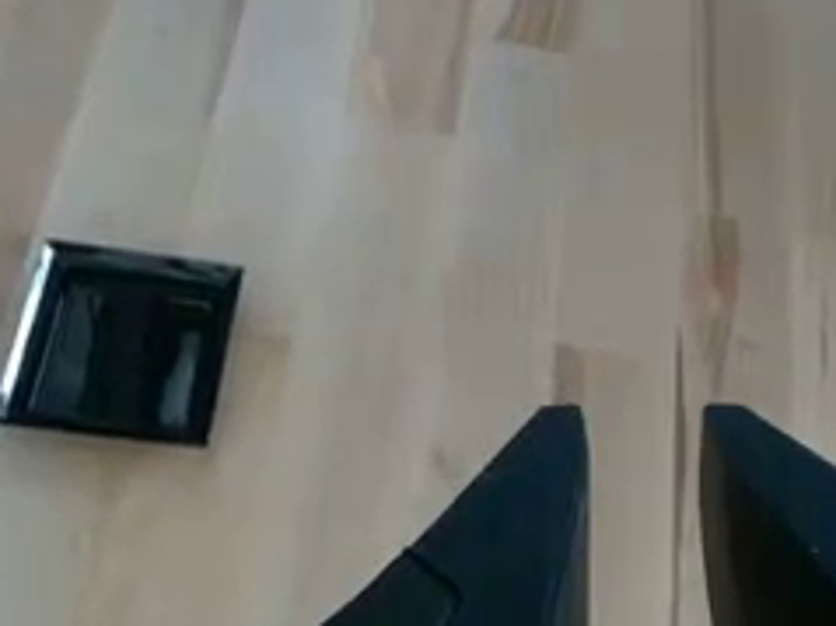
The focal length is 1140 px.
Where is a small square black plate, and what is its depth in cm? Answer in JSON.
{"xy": [113, 372], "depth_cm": 34.8}
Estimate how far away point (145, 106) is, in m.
0.405
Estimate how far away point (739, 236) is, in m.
0.433
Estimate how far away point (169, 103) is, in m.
0.407
